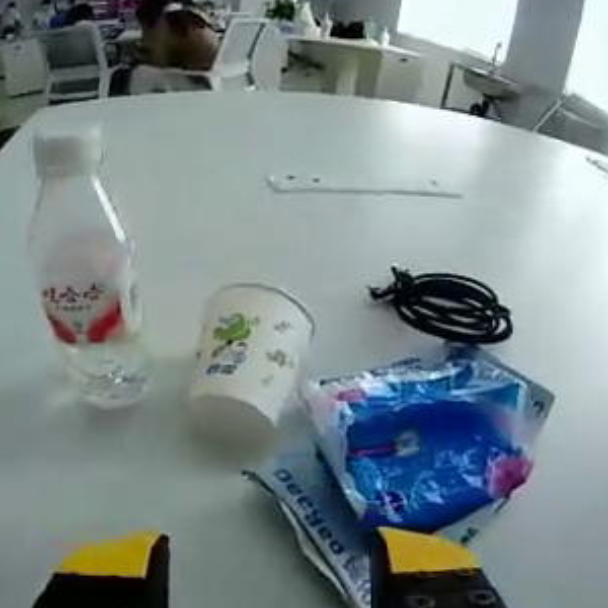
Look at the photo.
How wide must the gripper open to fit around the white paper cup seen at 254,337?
6.0 centimeters.

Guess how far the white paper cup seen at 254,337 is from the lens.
24.2 centimeters.

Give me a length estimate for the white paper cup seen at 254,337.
9.6 centimeters.

